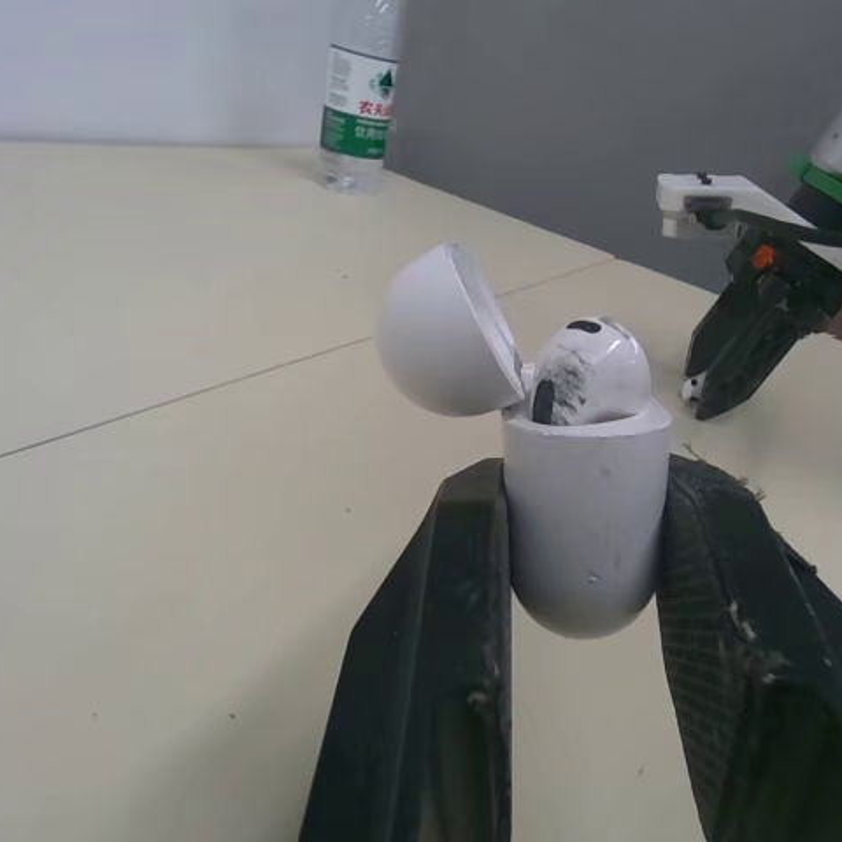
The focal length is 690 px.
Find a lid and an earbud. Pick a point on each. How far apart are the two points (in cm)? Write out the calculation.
Lid: at (442, 334), depth ≈ 7.9 cm
Earbud: at (590, 369), depth ≈ 8.0 cm
Gap in the image plane ≈ 1.7 cm
Depth gap = 8.0 − 7.9 = 0.1 cm
Distance = √(gap in the image plane² + depth gap²) = √(1.7² + 0.1²) = 1.7 cm
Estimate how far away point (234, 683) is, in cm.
17.7
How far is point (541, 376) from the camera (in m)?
0.08
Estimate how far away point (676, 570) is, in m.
0.08
